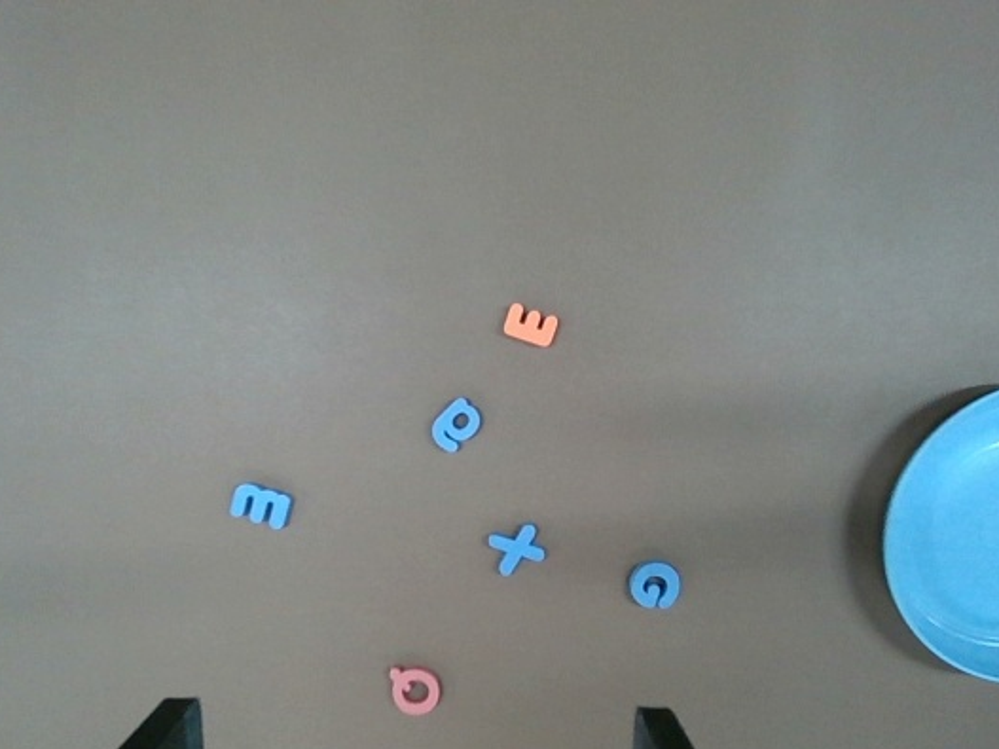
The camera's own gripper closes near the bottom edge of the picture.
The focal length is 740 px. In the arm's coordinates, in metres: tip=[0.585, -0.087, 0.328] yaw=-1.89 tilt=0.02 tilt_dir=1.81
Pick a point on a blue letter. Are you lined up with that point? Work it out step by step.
Blue letter: at (452, 435)
Where the gripper would land: (460, 506)
Offset right in the picture ≈ -0.005 m
Offset up in the picture ≈ 0.049 m
Picture right, in the arm's axes = (cos(yaw), sin(yaw)) = (cos(-1.89), sin(-1.89)) = (-0.314, -0.949)
Picture up, in the arm's axes = (-sin(yaw), cos(yaw)) = (0.949, -0.314)
Move = offset right * picture right + offset up * picture up = -0.005 * (-0.314, -0.949) + 0.049 * (0.949, -0.314) = (0.048, -0.011) m
New position = tip + move = (0.585, -0.087) + (0.048, -0.011) = (0.633, -0.098) m
Length of the move = sqrt(0.048^2 + (-0.011)^2) = 0.049 m
Lined up (within 0.02 m)? 0.049 >= 0.02, so no
